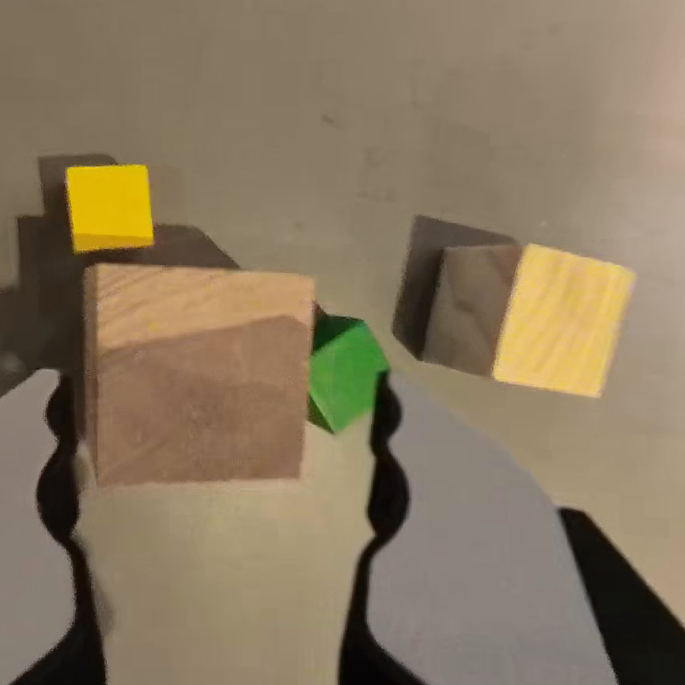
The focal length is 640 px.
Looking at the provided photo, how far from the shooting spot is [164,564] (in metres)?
0.192

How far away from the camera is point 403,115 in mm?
215

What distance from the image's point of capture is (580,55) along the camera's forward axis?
241 mm

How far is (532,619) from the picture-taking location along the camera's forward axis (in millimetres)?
76

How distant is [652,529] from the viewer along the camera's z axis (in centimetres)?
28.3

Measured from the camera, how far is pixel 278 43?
19.5 centimetres
